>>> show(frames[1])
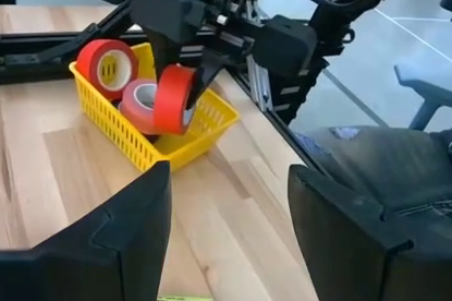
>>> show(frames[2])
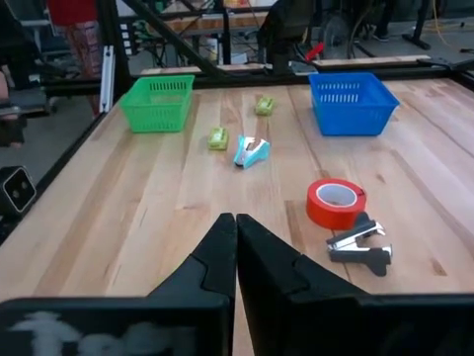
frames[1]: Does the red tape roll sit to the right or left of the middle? left
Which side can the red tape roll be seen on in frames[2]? right
